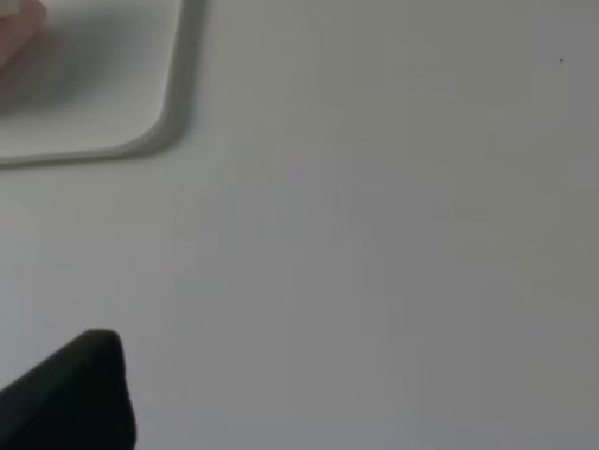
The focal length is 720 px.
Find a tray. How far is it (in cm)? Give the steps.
Location: (108, 71)
Endpoints: (23, 54), (174, 54)
Span in pixels = 174 - 23 = 151 px
True span ≈ 12.5 cm
Distance = focal length * true span / span in pixels = 720 * 12.5 / 151 = 59.6 cm
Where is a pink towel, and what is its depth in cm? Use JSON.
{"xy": [18, 27], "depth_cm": 58.1}
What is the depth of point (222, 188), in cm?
48.3
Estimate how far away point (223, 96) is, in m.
0.54
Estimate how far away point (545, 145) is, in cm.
50.5
